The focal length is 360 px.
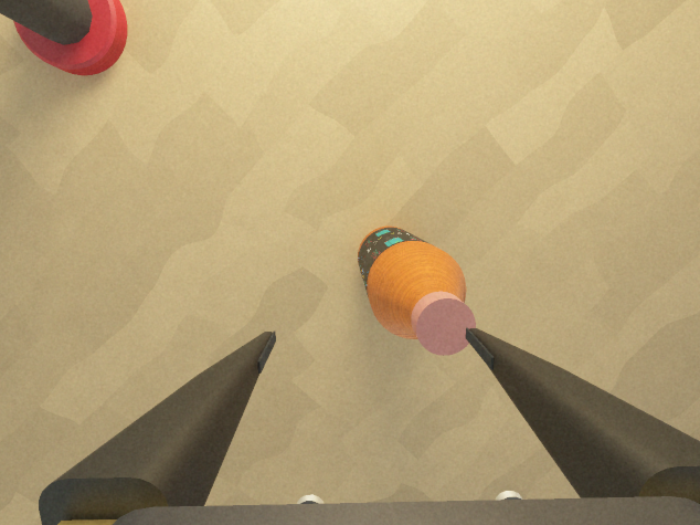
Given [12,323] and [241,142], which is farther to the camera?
[12,323]

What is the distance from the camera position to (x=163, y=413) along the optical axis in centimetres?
8.8

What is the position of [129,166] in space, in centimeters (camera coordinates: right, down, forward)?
(-22.0, -9.6, 36.0)

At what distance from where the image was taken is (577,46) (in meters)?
0.354

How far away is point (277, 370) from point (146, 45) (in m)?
0.350

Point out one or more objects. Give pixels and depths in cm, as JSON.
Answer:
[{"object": "bottle", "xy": [410, 282], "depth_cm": 21.0}]

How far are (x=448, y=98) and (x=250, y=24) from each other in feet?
0.667

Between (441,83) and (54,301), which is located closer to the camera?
(441,83)

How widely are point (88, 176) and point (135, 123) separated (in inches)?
2.82

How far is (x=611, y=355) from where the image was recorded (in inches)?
16.36

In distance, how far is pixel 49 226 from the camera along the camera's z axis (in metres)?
0.368

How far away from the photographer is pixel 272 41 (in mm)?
344

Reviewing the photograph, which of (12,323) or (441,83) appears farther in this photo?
(12,323)

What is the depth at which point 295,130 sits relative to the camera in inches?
14.14

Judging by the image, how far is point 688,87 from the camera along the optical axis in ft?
1.195

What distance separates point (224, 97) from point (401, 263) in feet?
0.841

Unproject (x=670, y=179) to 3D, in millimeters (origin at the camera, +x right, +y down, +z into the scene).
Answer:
(340, -88, 381)

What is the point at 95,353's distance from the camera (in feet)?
1.294
